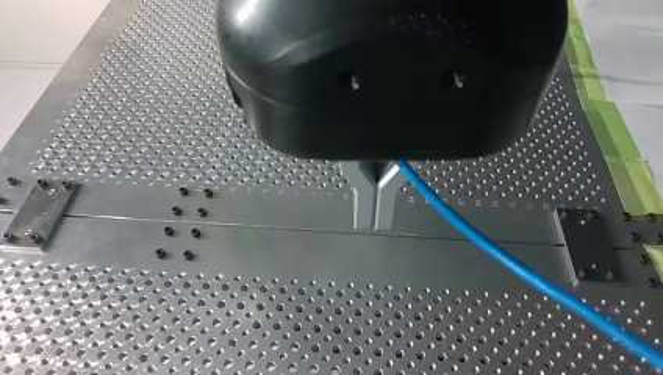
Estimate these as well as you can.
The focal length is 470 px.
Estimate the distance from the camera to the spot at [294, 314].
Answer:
18.8 inches
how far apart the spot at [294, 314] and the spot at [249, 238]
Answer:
4.3 inches
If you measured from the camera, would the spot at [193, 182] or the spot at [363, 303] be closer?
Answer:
The spot at [363, 303]
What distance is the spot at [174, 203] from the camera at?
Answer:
22.3 inches
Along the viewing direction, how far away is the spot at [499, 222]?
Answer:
21.9 inches
